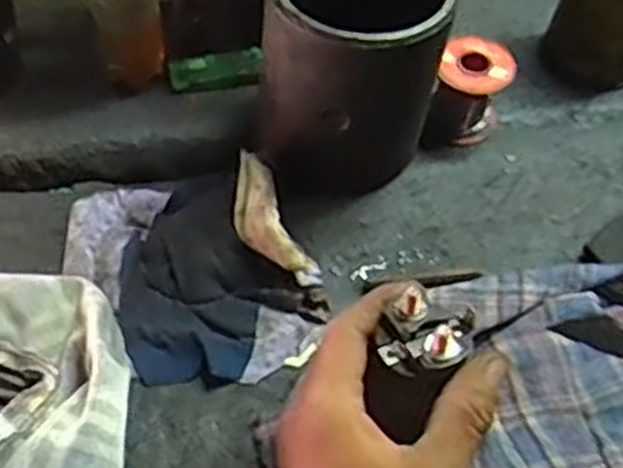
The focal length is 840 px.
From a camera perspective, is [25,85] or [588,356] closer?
[588,356]

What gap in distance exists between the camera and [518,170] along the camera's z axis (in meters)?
0.60

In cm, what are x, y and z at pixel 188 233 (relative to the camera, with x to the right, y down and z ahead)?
(-7.7, 0.0, 51.8)

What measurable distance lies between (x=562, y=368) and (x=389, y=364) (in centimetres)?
15.0

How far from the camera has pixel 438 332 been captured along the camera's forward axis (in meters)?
0.38

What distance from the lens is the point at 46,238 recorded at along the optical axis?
20.65 inches

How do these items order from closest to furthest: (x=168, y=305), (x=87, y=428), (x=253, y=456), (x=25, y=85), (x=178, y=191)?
1. (x=87, y=428)
2. (x=253, y=456)
3. (x=168, y=305)
4. (x=178, y=191)
5. (x=25, y=85)

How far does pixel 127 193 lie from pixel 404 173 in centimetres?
19.2

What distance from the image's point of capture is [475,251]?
552 mm

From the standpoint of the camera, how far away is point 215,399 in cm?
47.6

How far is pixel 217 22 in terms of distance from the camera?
608 mm

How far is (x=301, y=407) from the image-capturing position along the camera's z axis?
1.223 ft

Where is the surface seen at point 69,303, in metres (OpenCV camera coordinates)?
(-0.134, 0.038, 0.451)

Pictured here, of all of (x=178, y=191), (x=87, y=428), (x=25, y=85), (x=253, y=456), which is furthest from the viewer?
(x=25, y=85)

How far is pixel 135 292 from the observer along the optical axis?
0.50 metres

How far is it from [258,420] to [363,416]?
0.355 feet

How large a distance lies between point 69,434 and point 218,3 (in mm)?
347

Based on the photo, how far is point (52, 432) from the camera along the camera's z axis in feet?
1.22

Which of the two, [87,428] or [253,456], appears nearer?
[87,428]

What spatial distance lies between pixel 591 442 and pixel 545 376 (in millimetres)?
41

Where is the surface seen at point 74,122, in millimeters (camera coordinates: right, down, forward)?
(-174, -82, 597)

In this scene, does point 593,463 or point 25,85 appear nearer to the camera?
point 593,463

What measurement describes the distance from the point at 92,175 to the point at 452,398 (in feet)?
1.08
